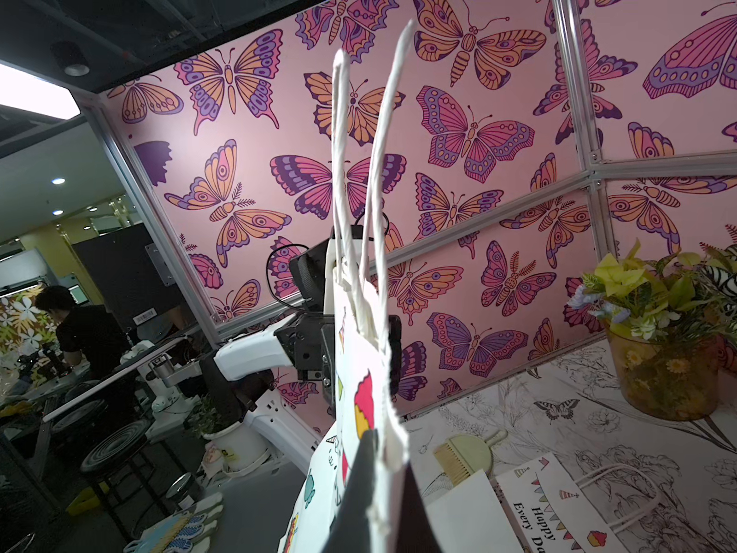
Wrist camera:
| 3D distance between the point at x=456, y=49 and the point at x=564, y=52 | 25.1 centimeters |
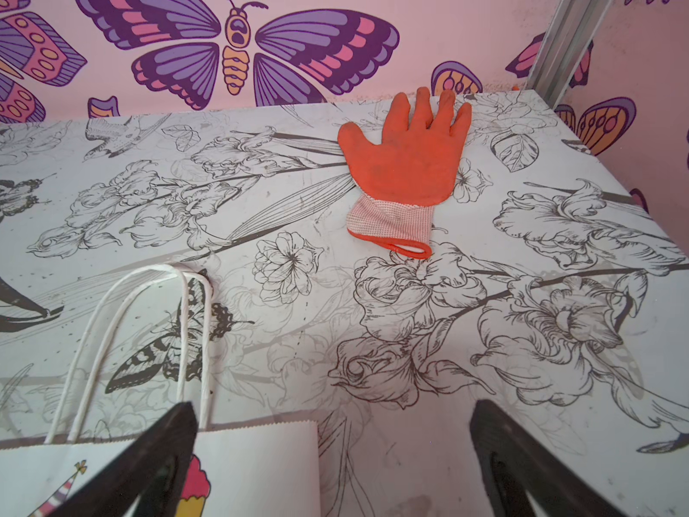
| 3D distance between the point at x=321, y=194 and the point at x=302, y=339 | 13.4 centimeters |
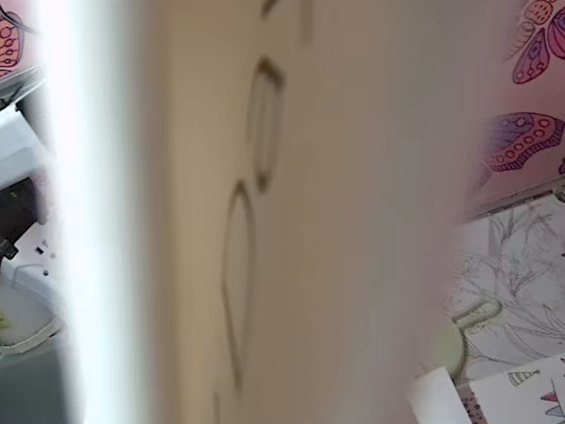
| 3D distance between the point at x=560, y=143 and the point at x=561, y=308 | 28.4 centimeters |
